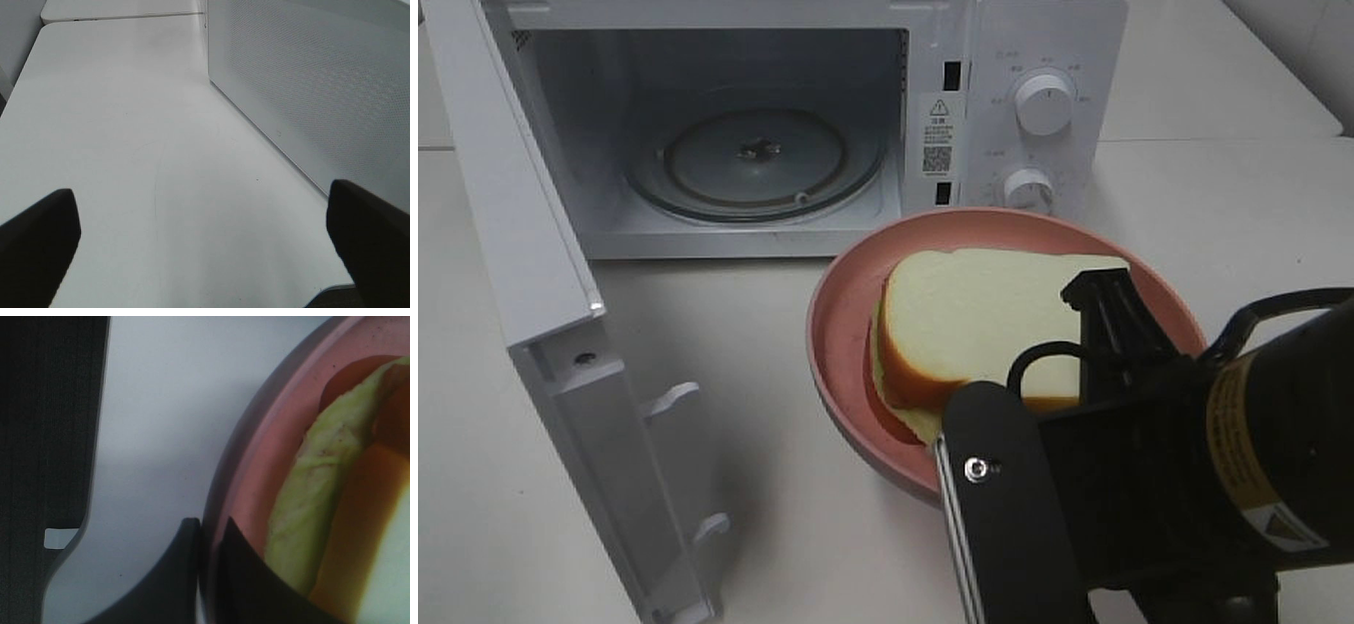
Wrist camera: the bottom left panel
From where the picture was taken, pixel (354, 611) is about 11 cm away.
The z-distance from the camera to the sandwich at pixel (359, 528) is 11 cm.
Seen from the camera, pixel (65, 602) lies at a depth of 25 cm.
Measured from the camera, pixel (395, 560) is 11 cm away.
